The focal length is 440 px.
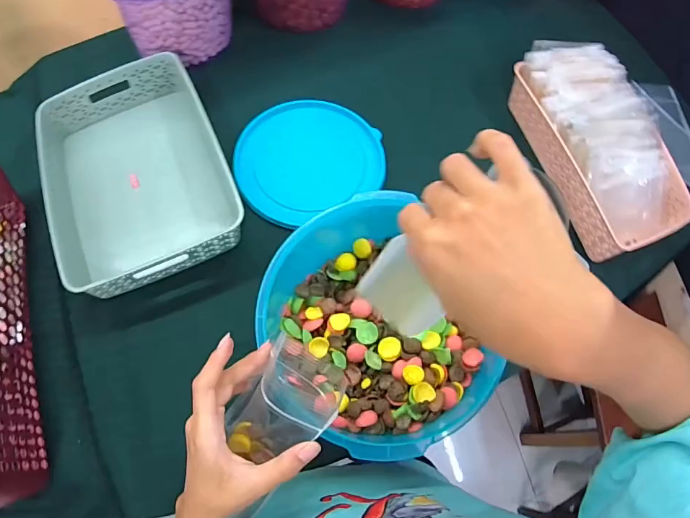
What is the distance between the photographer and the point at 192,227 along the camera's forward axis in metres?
0.543

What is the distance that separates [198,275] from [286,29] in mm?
414

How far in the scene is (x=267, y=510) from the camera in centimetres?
32.5

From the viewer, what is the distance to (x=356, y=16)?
25.57 inches

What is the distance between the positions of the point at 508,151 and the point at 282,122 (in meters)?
0.442

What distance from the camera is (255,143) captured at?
22.71 inches

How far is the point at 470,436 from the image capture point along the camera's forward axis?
1.244 metres

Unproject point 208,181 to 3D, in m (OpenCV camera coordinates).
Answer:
(-0.182, -0.104, 0.566)

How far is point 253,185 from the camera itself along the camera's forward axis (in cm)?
56.9

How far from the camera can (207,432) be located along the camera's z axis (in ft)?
0.856

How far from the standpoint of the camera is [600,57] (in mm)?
574

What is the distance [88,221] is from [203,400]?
39.0cm

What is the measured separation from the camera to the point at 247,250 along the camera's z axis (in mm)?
554

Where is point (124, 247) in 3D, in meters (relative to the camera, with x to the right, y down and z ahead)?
(-0.282, -0.013, 0.521)

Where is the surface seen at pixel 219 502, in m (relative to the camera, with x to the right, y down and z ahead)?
(-0.077, 0.167, 0.260)
